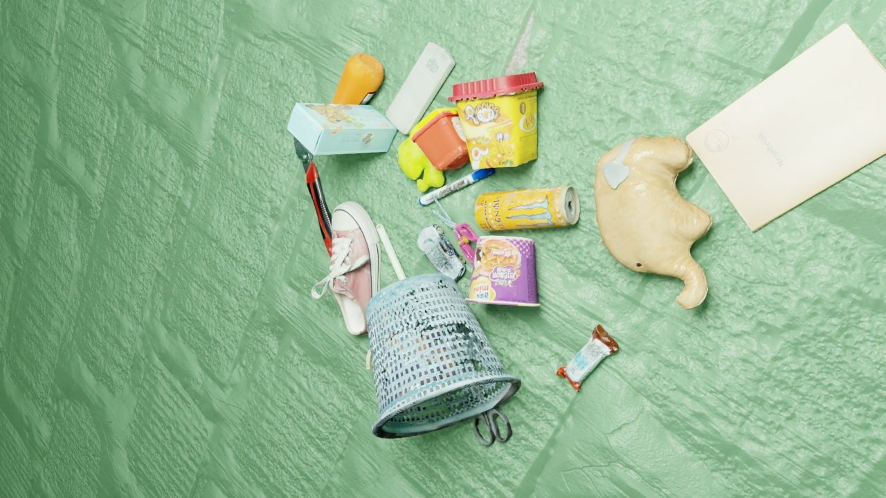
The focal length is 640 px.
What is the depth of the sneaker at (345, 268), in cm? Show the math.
Edge pixels: (351, 201), (360, 335)
True size across the line of sight ≈ 23.5 cm
Size in the image = √((360 - 351)² + (335 - 201)²) = 134 px
Distance = focal length × true size / size in the image = 640 × 23.5 / 134 = 112.2 cm
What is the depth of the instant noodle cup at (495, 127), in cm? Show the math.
Edge pixels: (497, 77), (497, 167)
True size across the line of sight ≈ 13.0 cm
Size in the image = 167 - 77 = 90 px
Distance = focal length × true size / size in the image = 640 × 13.0 / 90 = 92.4 cm
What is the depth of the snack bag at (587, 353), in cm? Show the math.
Edge pixels: (610, 335), (569, 382)
True size across the line of sight ≈ 8.9 cm
Size in the image = √((610 - 569)² + (382 - 335)²) = 62 px
Distance = focal length × true size / size in the image = 640 × 8.9 / 62 = 91.9 cm
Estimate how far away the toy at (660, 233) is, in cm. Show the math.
Edge pixels: (639, 136), (687, 308)
True size across the line of sight ≈ 23.0 cm
Size in the image = √((687 - 639)² + (308 - 136)²) = 179 px
Distance = focal length × true size / size in the image = 640 × 23.0 / 179 = 82.2 cm
